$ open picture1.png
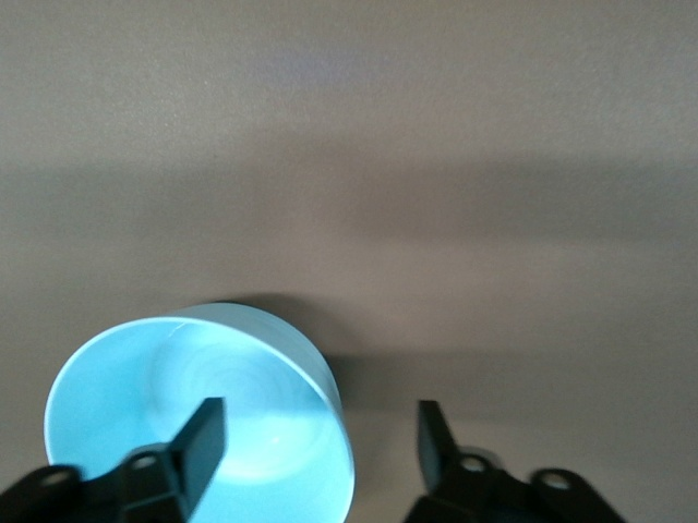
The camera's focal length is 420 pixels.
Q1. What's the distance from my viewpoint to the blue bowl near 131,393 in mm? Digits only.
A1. 184

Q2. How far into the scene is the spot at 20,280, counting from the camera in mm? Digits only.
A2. 189

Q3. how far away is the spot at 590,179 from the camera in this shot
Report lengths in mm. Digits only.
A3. 160

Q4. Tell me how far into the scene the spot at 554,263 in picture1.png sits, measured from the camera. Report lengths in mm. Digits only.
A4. 169

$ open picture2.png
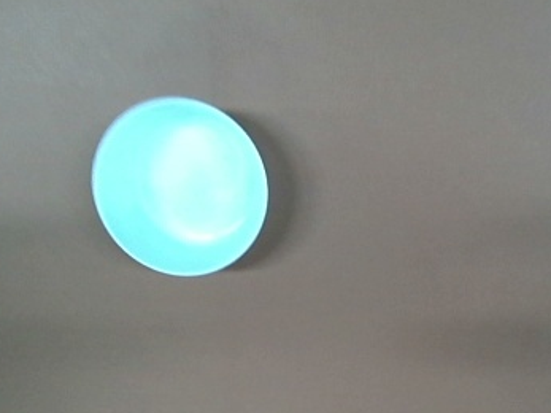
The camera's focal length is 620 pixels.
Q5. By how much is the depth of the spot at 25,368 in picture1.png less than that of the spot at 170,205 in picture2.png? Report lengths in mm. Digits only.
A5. 260

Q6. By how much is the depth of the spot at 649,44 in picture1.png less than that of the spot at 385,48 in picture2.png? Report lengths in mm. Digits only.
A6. 285

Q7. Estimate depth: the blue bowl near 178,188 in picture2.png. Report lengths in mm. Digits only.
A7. 460

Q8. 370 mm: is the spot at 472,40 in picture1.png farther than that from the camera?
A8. No.

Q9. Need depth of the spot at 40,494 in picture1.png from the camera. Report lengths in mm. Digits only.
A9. 97

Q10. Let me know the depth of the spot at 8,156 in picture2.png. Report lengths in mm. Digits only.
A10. 484

